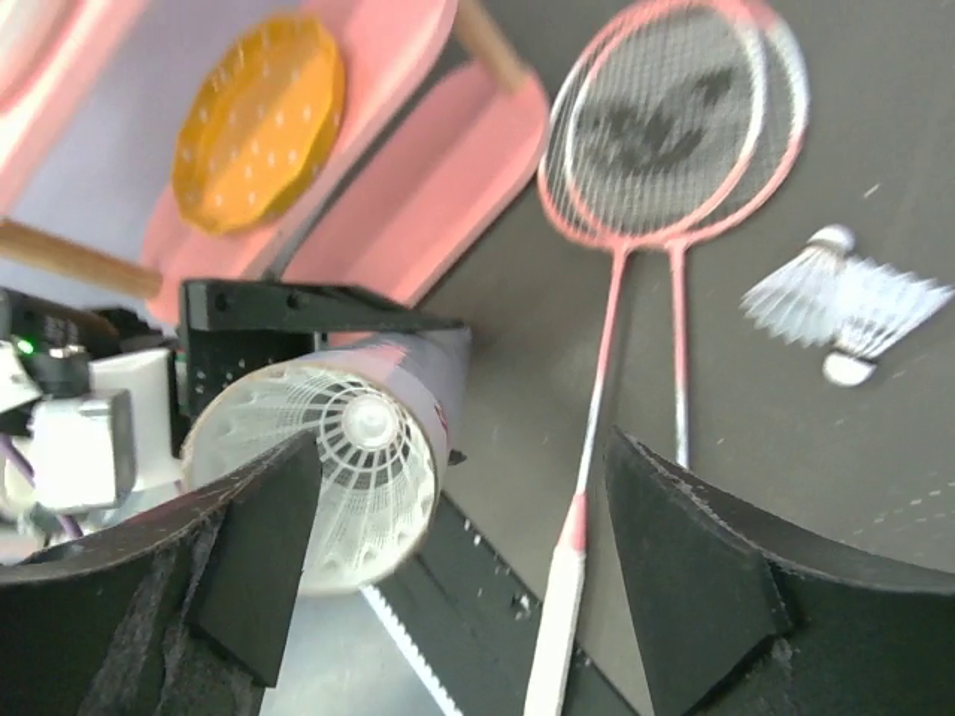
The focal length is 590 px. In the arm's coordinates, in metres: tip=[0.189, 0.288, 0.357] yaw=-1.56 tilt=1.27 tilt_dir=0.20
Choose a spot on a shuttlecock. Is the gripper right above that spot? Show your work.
Shuttlecock: pixel (358, 448)
Going straight down, the gripper lands at: (702, 526)
Offset right in the picture ≈ -0.043 m
Offset up in the picture ≈ 0.004 m
Picture right, in the arm's axes = (cos(yaw), sin(yaw)) = (cos(-1.56), sin(-1.56)) = (0.011, -1.000)
Picture up, in the arm's axes = (-sin(yaw), cos(yaw)) = (1.000, 0.011)
Move = offset right * picture right + offset up * picture up = -0.043 * (0.011, -1.000) + 0.004 * (1.000, 0.011) = (0.004, 0.043) m
Goal = tip + move = (0.189, 0.288) + (0.004, 0.043) = (0.193, 0.331) m
Length of the move = sqrt(0.004^2 + 0.043^2) = 0.043 m
Lined up (within 0.02 m)? 0.043 >= 0.02, so no
